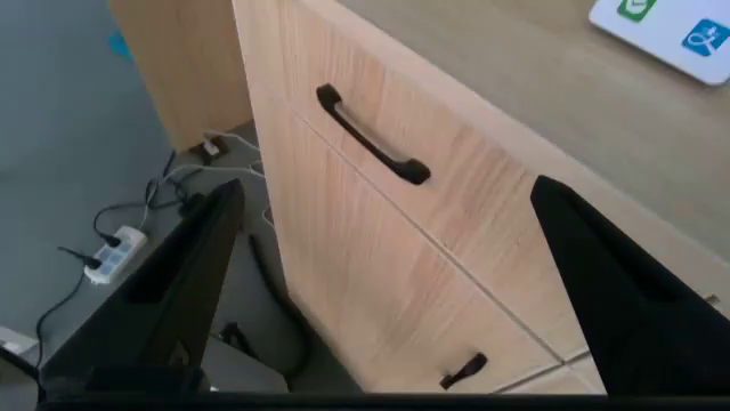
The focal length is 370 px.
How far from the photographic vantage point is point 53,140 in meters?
1.399

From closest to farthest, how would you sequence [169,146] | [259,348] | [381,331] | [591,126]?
1. [591,126]
2. [381,331]
3. [259,348]
4. [169,146]

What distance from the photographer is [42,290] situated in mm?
1103

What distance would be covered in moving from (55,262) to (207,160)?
0.558m

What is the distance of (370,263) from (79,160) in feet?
4.684

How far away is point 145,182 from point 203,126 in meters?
0.283

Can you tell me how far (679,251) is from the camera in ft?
0.523

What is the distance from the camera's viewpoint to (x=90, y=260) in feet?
3.634

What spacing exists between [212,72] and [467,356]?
121.9cm

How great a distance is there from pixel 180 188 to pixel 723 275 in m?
1.397

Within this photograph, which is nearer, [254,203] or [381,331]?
[381,331]

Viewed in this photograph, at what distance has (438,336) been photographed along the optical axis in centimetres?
37.2

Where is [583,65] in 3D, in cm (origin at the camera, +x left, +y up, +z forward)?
(-12.8, 8.1, 21.4)

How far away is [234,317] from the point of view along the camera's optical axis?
3.537 ft

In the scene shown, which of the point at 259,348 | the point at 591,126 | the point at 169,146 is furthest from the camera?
the point at 169,146

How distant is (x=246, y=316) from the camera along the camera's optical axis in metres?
1.078

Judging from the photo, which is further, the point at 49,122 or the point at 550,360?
the point at 49,122

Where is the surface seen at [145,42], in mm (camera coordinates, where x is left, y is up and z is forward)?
(612, 459, 1045)

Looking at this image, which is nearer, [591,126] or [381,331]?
[591,126]

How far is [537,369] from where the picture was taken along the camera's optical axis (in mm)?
271

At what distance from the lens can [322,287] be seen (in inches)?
25.62

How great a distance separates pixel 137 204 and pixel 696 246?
1.435 m

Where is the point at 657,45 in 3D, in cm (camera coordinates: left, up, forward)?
(-16.8, 9.1, 21.0)
